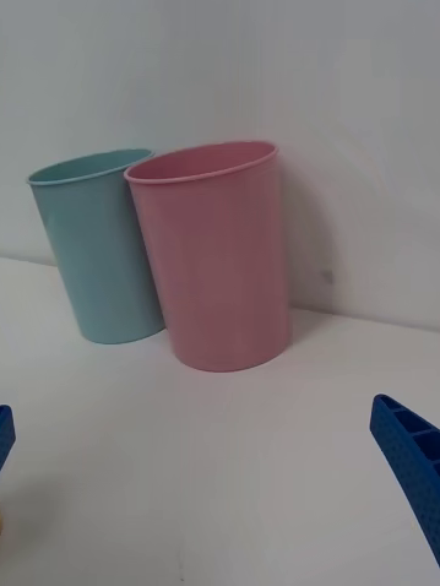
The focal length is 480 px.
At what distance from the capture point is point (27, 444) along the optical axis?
18.69 inches

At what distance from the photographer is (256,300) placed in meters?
0.50

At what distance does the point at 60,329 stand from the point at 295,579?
47.8cm

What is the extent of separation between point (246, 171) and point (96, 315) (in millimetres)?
284

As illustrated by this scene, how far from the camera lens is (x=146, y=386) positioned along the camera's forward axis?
533mm

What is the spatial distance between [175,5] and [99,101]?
184 millimetres

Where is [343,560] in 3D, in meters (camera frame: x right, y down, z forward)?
(0.082, 0.178, 0.329)

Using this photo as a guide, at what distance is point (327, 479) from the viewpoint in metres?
0.39

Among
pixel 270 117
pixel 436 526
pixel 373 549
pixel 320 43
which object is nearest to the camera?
pixel 436 526

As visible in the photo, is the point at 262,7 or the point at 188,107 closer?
the point at 262,7

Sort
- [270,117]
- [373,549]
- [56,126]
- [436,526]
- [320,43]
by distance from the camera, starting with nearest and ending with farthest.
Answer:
[436,526]
[373,549]
[320,43]
[270,117]
[56,126]

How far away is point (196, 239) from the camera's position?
46.3 cm

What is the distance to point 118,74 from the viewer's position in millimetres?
626

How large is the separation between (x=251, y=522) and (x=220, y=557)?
0.04 meters

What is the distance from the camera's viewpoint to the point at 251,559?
33.8cm

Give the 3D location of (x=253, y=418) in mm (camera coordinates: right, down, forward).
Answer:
(31, 119, 465)

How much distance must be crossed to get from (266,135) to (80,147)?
0.33 m

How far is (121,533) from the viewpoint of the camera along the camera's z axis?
0.37 metres

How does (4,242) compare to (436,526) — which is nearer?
(436,526)

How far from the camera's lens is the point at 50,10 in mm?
636

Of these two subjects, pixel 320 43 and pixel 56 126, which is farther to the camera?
pixel 56 126

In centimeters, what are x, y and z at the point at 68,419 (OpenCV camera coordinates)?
(-15.9, 13.3, 50.0)

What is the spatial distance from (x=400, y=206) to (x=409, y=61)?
0.14 metres
